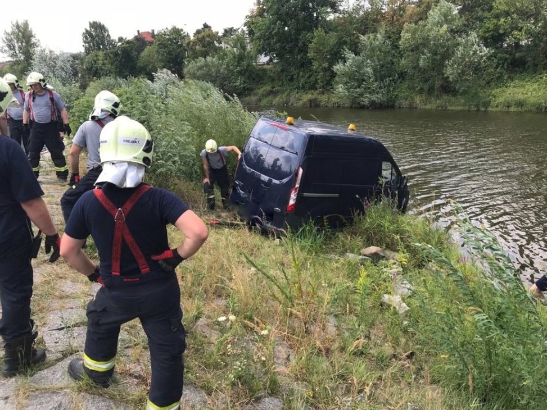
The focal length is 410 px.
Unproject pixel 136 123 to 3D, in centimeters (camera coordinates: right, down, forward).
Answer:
(-74, -44, 224)

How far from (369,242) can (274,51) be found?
42996 mm

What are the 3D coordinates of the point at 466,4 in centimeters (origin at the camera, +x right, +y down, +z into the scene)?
(1644, -1709, 3517)

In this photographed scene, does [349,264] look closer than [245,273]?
No

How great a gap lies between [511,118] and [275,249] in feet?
74.8

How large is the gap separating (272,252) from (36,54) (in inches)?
1709

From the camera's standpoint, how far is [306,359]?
321 cm

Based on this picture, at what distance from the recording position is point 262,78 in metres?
46.6

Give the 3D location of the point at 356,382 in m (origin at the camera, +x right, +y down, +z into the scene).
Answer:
(0.62, 1.33, 3.09)

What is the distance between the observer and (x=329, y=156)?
20.0 ft

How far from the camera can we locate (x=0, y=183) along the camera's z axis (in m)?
2.51

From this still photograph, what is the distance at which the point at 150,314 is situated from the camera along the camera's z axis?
7.56 feet

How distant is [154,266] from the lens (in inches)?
90.7

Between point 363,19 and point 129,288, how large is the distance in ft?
146

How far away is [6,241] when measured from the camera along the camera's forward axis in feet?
8.47

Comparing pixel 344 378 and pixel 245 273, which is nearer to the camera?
pixel 344 378

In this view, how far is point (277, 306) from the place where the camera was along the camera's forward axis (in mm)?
3930

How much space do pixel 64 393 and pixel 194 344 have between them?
0.96 metres

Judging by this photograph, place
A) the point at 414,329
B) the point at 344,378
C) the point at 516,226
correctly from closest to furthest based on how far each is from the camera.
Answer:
1. the point at 344,378
2. the point at 414,329
3. the point at 516,226

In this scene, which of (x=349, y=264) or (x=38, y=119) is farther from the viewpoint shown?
(x=38, y=119)

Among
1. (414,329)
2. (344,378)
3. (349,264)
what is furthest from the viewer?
(349,264)

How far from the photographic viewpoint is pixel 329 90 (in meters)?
38.8

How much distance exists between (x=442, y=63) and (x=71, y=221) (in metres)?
33.0
